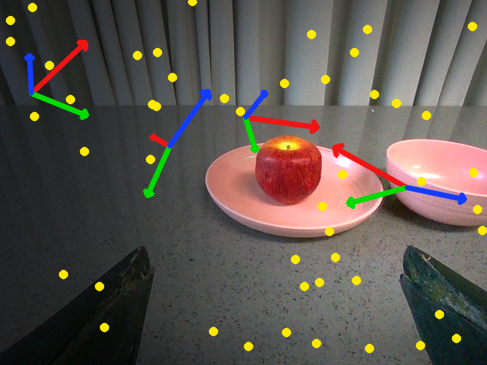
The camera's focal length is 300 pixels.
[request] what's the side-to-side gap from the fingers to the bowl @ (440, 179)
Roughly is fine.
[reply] 24 cm to the right
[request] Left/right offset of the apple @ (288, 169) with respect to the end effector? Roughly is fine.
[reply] 4 cm to the right
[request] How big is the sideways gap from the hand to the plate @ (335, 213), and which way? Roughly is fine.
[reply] 9 cm to the right
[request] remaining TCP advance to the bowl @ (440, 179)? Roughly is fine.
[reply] 25 cm
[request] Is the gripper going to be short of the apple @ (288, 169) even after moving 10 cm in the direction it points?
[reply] yes
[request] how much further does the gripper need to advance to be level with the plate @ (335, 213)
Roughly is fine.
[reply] 19 cm
